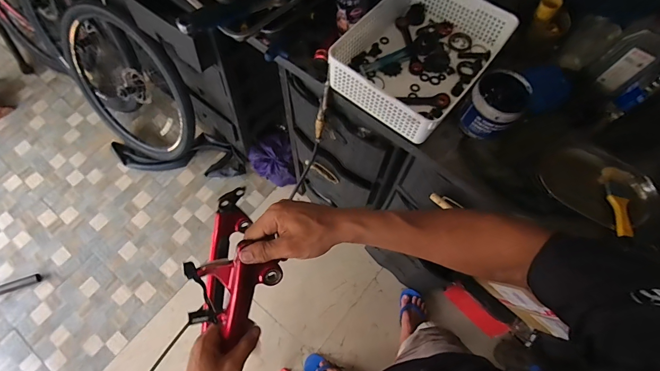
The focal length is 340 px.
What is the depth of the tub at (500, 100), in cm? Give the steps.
Edges: (511, 70), (481, 139)
Actual size: about 14.3 cm
Size in the image = sqrt((511 - 481)^2 + (139 - 70)^2) = 75 px
Depth = focal length * actual size / size in the image = 340 * 14.3 / 75 = 64.8 cm
